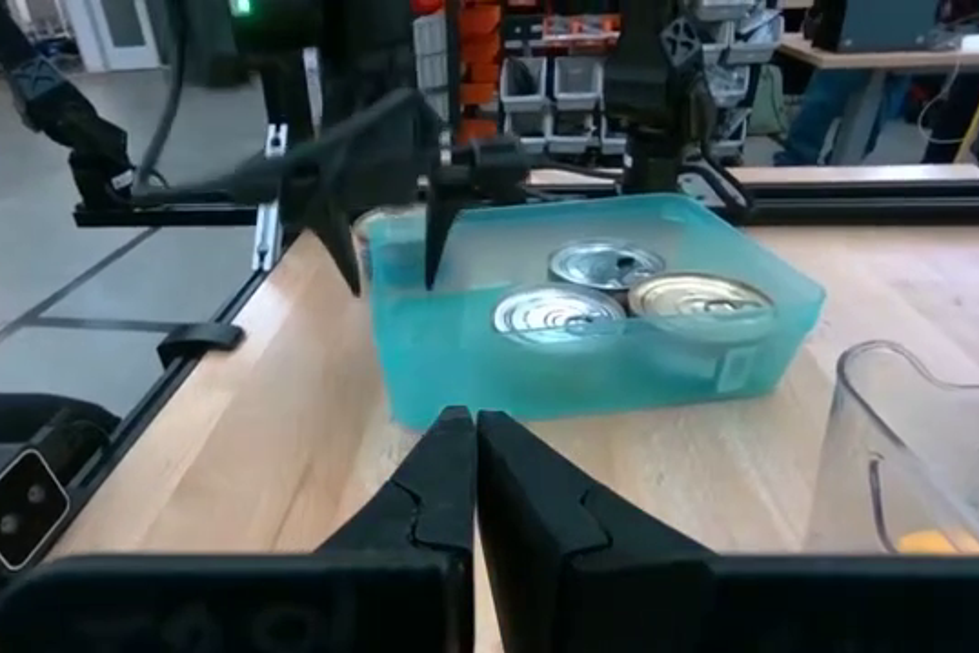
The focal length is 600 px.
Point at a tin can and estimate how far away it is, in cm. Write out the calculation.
Pixel: (710, 311)
Edge pixels: (630, 296), (759, 349)
Apparent size = √((759 − 630)² + (349 − 296)²) = 139 px
Physical size ≈ 7.9 cm
Distance from the camera = focal length × physical size ÷ apparent size = 600 × 7.9 ÷ 139 = 34.1 cm
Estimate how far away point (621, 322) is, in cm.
32.3
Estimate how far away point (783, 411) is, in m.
0.341
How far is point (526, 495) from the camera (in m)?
0.071
